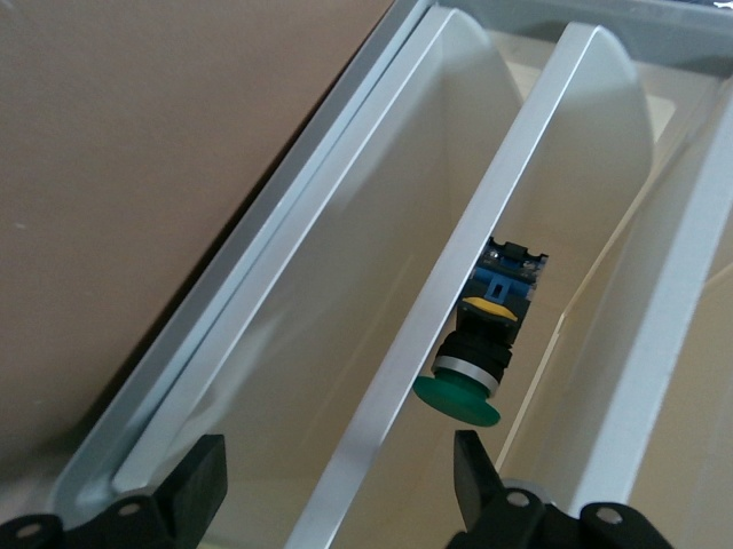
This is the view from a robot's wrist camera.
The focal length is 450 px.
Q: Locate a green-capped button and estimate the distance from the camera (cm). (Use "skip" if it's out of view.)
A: (475, 342), 20 centimeters
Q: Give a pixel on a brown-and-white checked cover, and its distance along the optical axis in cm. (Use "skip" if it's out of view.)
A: skip
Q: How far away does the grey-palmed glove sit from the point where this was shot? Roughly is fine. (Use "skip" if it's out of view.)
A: skip
